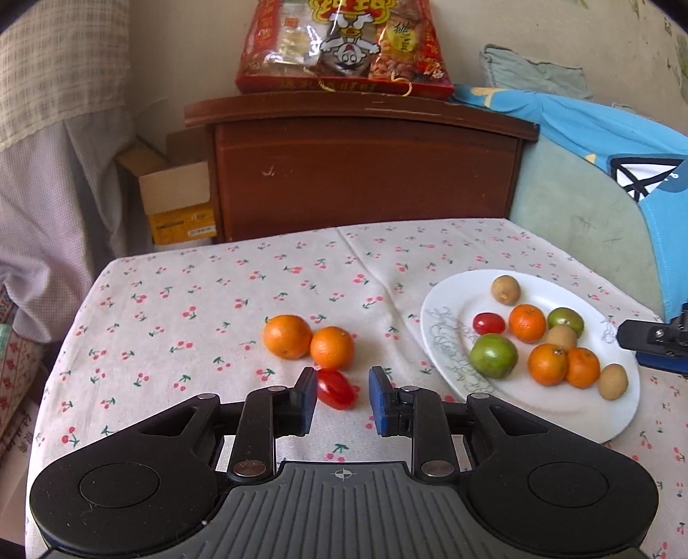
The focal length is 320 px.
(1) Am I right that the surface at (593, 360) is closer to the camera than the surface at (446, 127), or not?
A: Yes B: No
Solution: A: Yes
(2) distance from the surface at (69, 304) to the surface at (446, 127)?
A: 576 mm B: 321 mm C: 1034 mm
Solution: A: 576 mm
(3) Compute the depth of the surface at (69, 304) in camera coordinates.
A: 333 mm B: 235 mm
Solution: A: 333 mm
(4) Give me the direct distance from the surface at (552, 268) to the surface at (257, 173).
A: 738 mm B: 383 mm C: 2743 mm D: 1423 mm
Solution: B: 383 mm
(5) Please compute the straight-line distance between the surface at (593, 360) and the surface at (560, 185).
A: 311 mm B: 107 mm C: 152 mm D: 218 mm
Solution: A: 311 mm
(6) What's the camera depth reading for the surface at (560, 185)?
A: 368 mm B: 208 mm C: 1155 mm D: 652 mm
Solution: A: 368 mm
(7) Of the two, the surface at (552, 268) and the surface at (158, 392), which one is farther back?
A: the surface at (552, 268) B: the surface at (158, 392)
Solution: A: the surface at (552, 268)
